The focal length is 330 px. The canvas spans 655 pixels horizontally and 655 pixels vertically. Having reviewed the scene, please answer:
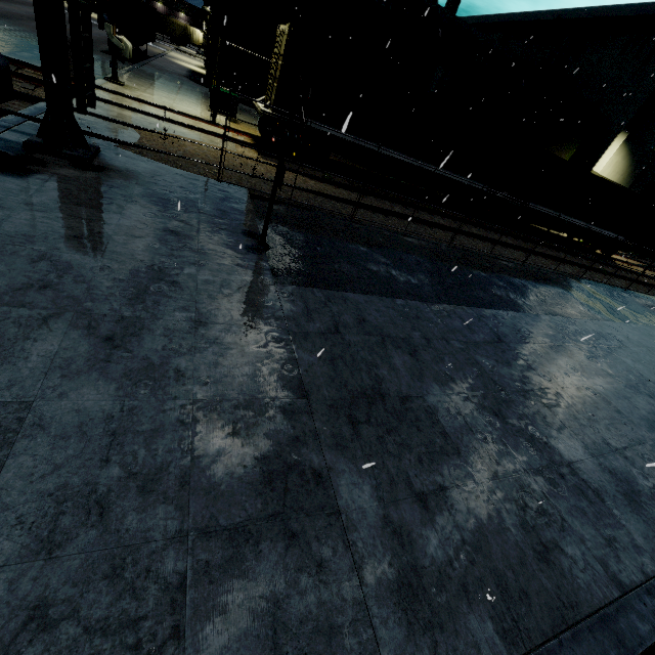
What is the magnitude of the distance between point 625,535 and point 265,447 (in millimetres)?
4302

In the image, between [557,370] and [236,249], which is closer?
[236,249]

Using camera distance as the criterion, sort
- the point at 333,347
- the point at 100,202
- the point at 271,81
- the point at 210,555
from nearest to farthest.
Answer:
the point at 210,555, the point at 333,347, the point at 100,202, the point at 271,81

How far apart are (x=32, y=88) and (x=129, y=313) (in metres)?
11.7

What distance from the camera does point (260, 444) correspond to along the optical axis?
10.4ft

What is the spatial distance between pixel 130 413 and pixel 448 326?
18.3 ft

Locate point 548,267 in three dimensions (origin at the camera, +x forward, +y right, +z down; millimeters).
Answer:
(14398, 9696, -2632)

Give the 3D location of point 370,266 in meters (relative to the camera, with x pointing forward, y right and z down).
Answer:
(8.48, 1.13, -1.58)

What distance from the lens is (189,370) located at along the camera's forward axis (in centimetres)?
358

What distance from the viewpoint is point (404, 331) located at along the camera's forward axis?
19.1ft

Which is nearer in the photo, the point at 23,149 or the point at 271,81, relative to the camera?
the point at 23,149

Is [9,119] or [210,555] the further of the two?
[9,119]

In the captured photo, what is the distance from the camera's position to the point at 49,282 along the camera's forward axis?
153 inches

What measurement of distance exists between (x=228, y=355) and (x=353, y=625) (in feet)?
9.10

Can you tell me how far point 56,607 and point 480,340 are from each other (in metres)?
6.69

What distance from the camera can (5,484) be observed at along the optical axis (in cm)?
229

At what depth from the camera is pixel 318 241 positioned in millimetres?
8445

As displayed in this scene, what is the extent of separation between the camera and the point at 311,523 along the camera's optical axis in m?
2.76

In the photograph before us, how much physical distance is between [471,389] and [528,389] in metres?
1.38

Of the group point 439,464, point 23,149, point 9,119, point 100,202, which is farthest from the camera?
point 9,119

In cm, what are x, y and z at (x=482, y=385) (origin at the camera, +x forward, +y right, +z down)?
(528, 250, 93)

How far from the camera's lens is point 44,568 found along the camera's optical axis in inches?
79.9

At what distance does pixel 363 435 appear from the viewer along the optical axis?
3.67 meters
